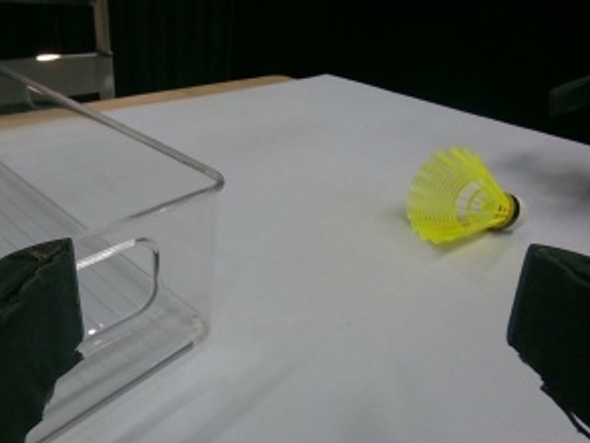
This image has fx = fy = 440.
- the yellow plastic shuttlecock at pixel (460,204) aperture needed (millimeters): 59
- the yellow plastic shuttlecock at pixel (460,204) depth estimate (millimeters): 292
